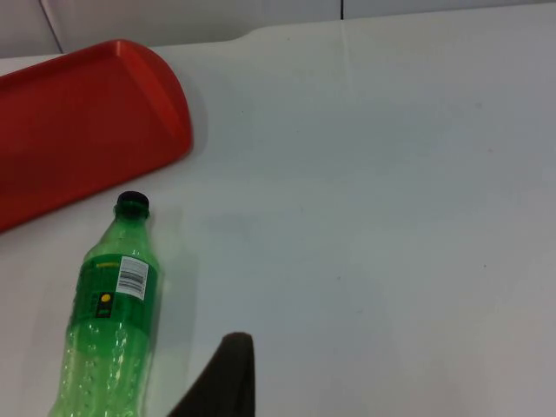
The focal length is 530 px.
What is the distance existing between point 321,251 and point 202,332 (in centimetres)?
12.8

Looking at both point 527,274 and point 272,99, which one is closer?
point 527,274

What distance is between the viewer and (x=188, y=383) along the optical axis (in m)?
0.412

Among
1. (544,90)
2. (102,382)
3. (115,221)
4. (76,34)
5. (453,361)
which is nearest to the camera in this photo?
(102,382)

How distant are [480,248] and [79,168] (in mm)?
412

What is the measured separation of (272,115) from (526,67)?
1.005 feet

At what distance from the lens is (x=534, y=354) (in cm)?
40.6

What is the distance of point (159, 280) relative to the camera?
47.6 cm

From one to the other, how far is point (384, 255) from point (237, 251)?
13.4 centimetres

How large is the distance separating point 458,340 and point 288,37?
0.467 m

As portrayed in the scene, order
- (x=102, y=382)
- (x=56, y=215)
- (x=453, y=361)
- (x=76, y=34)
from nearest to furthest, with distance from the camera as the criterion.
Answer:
(x=102, y=382), (x=453, y=361), (x=56, y=215), (x=76, y=34)

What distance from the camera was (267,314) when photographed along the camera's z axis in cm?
44.5

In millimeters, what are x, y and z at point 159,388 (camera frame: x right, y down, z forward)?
(-91, 128, 412)

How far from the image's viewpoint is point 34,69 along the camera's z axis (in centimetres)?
68.2

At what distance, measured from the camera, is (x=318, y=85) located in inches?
25.18

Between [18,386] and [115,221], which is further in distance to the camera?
[115,221]

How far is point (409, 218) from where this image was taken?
1.637ft

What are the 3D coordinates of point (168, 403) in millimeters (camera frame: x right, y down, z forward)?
(-82, 136, 404)

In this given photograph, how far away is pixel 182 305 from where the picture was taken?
45.8 centimetres

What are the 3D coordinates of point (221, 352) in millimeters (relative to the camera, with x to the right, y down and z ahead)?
(-11, 25, 104)

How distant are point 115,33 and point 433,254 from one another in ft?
1.761

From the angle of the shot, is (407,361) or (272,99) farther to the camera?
(272,99)

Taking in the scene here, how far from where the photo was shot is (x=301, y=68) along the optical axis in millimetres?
664
